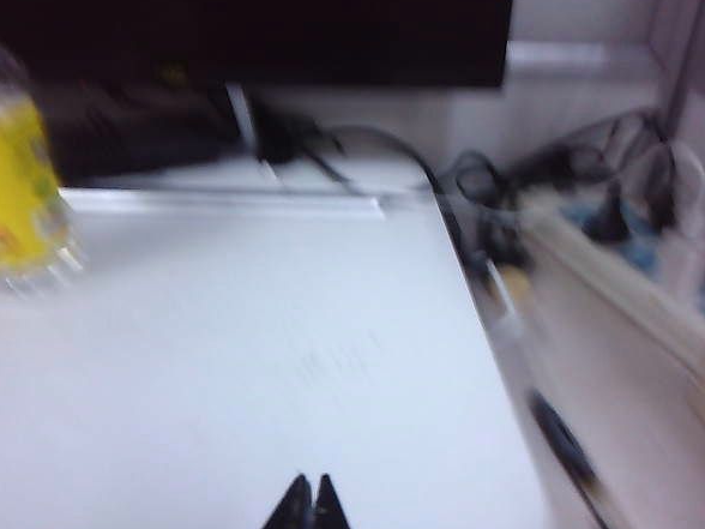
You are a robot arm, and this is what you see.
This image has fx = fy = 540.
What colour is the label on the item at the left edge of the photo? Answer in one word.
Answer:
Yellow
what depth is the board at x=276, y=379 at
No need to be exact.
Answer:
27 cm.
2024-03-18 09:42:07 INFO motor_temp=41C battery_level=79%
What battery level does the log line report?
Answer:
79%
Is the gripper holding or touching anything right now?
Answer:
Nothing that can be seen
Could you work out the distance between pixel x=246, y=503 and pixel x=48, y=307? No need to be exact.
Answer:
19 cm.
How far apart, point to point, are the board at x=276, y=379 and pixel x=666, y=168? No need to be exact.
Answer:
44 cm.
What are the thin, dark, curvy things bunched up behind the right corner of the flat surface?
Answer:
They look like a tangle of electrical cables.
